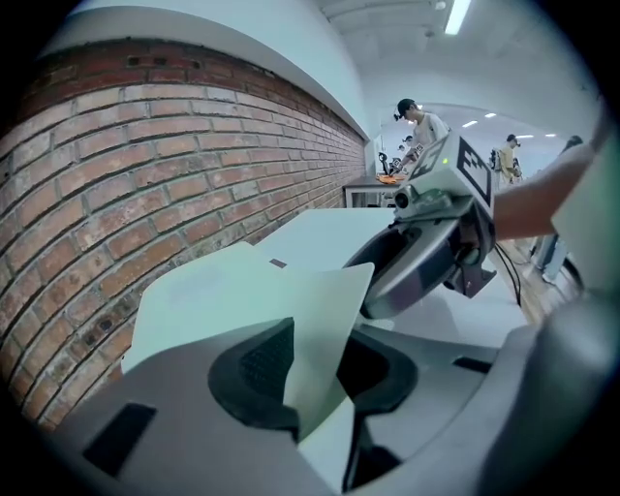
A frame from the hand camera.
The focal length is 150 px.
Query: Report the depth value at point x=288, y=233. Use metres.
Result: about 0.494 metres
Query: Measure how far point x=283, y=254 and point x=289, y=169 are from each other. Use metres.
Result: about 0.491 metres
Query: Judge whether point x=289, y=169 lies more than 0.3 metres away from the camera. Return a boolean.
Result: true
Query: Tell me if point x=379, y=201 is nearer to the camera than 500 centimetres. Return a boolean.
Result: true
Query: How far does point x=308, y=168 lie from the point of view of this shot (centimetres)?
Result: about 81.2 centimetres
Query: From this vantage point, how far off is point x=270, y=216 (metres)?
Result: about 0.597 metres
